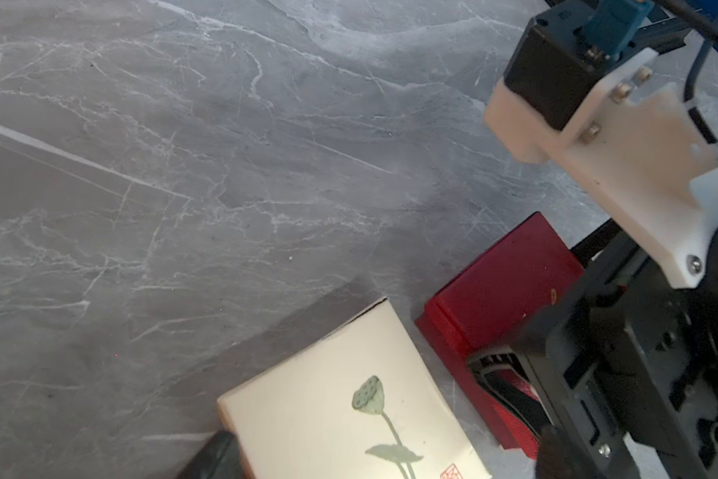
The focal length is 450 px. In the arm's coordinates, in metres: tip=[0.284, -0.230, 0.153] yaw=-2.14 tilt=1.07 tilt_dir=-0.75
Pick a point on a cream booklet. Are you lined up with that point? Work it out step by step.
Cream booklet: at (359, 457)
Going straight down, the gripper lands at: (312, 475)
Gap right in the image ≈ 0.020 m
Gap up in the image ≈ 0.007 m
Image right, in the arm's axes = (cos(yaw), sin(yaw)) = (cos(-2.14), sin(-2.14)) = (-0.539, -0.842)
Image up, in the arm's axes = (-sin(yaw), cos(yaw)) = (0.842, -0.539)
Move = gap right * image right + gap up * image up = 0.020 * (-0.539, -0.842) + 0.007 * (0.842, -0.539) = (-0.005, -0.021) m
Target = tip + move = (0.284, -0.230) + (-0.005, -0.021) = (0.279, -0.251) m
Length of the move = sqrt((-0.005)^2 + (-0.021)^2) = 0.022 m
Lined up (within 0.02 m)? 0.022 >= 0.02, so no
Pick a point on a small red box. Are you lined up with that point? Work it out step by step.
Small red box: at (495, 285)
Going straight down, the gripper lands at: (312, 475)
Gap right in the image ≈ 0.090 m
Gap up in the image ≈ 0.082 m
Image right, in the arm's axes = (cos(yaw), sin(yaw)) = (cos(-2.14), sin(-2.14)) = (-0.539, -0.842)
Image up, in the arm's axes = (-sin(yaw), cos(yaw)) = (0.842, -0.539)
Move = gap right * image right + gap up * image up = 0.090 * (-0.539, -0.842) + 0.082 * (0.842, -0.539) = (0.021, -0.120) m
Target = tip + move = (0.284, -0.230) + (0.021, -0.120) = (0.305, -0.350) m
Length of the move = sqrt(0.021^2 + (-0.120)^2) = 0.122 m
Lined up (within 0.02 m)? 0.122 >= 0.02, so no
